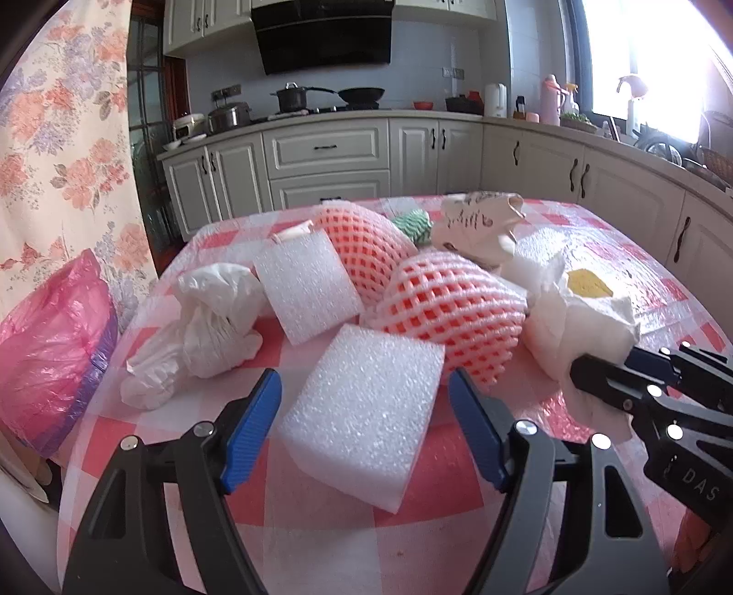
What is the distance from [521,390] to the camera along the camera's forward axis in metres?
0.16

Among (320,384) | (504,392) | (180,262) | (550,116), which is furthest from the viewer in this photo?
(550,116)

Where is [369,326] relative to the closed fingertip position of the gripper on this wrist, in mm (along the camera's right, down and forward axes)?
(2, -23, 8)

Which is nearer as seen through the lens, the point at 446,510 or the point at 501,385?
the point at 446,510

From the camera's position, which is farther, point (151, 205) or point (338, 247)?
point (151, 205)

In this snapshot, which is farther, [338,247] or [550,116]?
[550,116]

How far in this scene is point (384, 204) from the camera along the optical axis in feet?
1.44

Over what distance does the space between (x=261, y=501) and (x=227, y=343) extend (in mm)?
102

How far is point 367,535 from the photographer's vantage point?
0.10 metres

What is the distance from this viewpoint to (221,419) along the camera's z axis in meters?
0.08

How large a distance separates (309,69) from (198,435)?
2.25 m

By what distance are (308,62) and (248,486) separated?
2.19 m

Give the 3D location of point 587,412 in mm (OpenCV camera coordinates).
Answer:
(115, 57, 104)

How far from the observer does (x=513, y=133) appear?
1.08 meters

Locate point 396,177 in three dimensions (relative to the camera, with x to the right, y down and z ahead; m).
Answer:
(0.185, -0.740, 1.564)

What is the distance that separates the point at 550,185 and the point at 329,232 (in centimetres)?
112.1

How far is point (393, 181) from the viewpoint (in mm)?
1582

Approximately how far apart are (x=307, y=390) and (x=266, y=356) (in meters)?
0.10

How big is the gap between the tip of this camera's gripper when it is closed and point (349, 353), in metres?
0.02

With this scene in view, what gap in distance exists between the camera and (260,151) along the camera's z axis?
142.3 centimetres

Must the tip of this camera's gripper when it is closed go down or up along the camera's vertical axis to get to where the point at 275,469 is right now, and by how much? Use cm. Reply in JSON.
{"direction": "down", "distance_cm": 5.8}

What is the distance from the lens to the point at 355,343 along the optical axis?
123 mm

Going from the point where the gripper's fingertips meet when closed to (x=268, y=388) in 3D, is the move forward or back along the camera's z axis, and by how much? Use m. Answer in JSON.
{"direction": "back", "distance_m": 0.028}

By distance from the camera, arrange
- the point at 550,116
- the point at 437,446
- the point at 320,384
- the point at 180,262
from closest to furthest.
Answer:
the point at 320,384, the point at 437,446, the point at 180,262, the point at 550,116

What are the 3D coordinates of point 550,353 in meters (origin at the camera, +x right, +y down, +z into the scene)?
(0.109, 0.030, 0.139)

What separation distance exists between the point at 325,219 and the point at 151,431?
0.22 meters

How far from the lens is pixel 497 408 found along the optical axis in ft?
0.27
